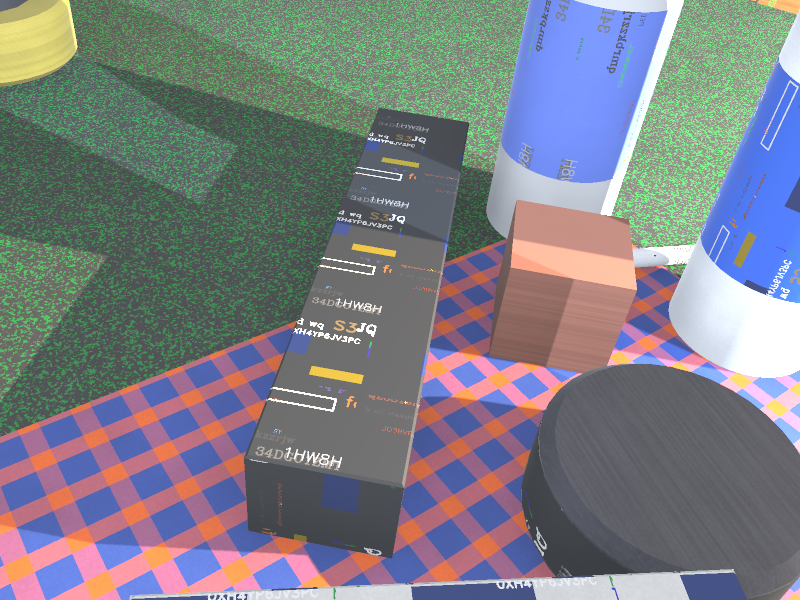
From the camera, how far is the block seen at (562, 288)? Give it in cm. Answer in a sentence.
The range from the camera to the block seen at (562, 288) is 27.5 cm.
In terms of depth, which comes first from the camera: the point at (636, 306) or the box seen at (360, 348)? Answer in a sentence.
Between the point at (636, 306) and the box seen at (360, 348), the one closer to the camera is the box seen at (360, 348).
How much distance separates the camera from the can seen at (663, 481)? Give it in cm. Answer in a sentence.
From where the picture was taken, the can seen at (663, 481) is about 22.0 cm away.
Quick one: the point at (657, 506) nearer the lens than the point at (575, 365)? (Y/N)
Y
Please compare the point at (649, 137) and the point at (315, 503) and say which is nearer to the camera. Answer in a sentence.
The nearer to the camera, of the point at (649, 137) and the point at (315, 503), is the point at (315, 503).
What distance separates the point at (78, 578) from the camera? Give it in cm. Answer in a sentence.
The camera sees the point at (78, 578) at a depth of 21.7 cm.
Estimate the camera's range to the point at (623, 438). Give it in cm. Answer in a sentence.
The distance between the lens and the point at (623, 438) is 23.1 cm.
